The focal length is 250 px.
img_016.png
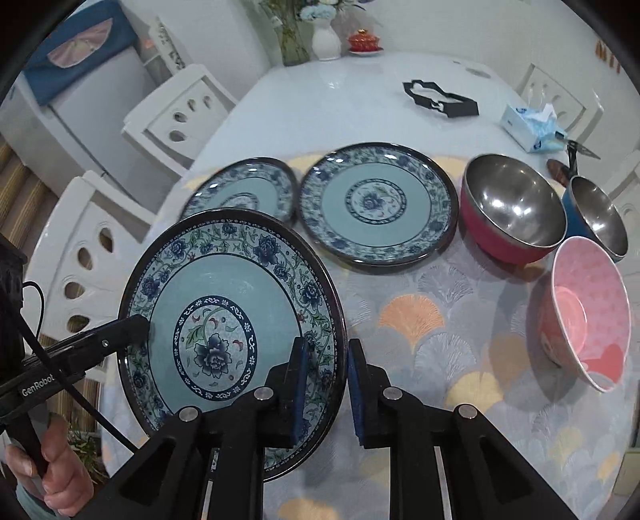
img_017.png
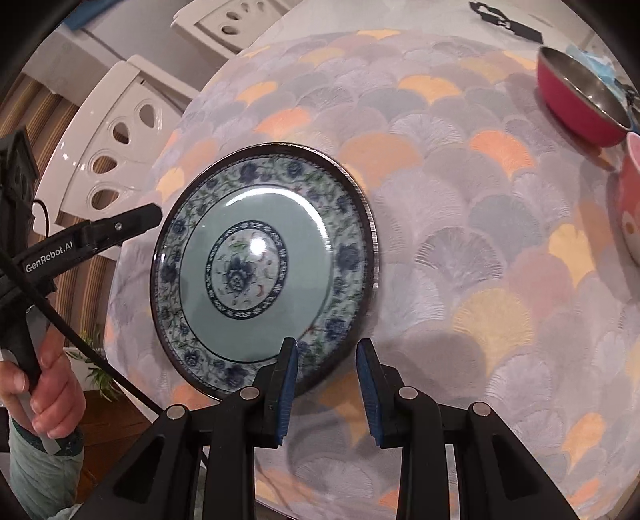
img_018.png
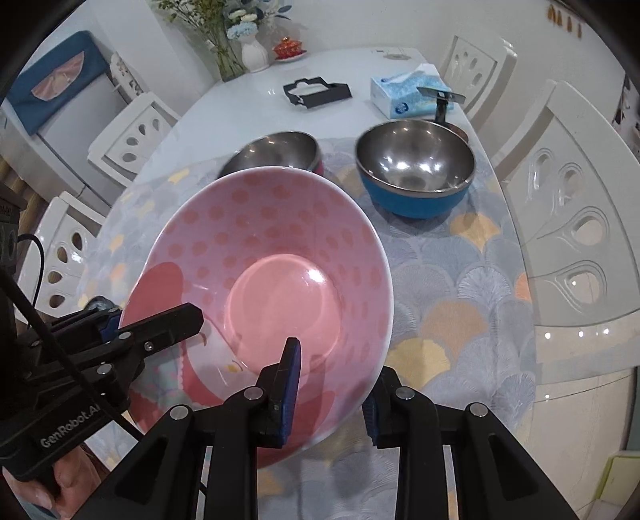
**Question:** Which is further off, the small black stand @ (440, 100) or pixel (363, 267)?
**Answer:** the small black stand @ (440, 100)

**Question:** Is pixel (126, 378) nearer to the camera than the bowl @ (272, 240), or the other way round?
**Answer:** pixel (126, 378)

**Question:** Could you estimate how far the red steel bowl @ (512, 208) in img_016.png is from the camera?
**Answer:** 19.5 cm

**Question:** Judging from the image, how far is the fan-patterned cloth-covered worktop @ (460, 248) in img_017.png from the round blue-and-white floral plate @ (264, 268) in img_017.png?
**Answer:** 12.2 cm

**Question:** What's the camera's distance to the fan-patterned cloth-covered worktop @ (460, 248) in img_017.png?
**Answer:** 13.1 cm

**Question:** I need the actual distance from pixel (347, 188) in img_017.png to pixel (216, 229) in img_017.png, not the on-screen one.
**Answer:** 10.0 cm

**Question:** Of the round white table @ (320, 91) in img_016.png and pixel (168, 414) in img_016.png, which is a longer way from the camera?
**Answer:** the round white table @ (320, 91) in img_016.png

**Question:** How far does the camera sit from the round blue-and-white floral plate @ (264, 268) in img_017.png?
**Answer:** 15.2 cm

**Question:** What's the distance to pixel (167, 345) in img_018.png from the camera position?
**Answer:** 10.6 cm

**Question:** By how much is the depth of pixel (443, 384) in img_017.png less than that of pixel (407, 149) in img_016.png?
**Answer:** 13.5 cm

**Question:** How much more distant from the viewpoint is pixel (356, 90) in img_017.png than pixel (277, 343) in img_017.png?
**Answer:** 3.5 cm

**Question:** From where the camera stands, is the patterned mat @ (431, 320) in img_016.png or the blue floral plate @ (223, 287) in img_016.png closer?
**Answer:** the blue floral plate

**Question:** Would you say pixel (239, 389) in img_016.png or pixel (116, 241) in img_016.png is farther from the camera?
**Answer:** pixel (116, 241) in img_016.png

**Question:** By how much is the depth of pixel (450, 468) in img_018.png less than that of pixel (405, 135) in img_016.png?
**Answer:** 17.5 cm

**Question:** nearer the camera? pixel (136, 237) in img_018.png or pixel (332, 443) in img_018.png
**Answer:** pixel (332, 443) in img_018.png

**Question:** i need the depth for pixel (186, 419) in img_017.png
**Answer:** 5.8 cm

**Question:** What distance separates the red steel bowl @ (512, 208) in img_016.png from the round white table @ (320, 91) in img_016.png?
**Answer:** 46.9 cm

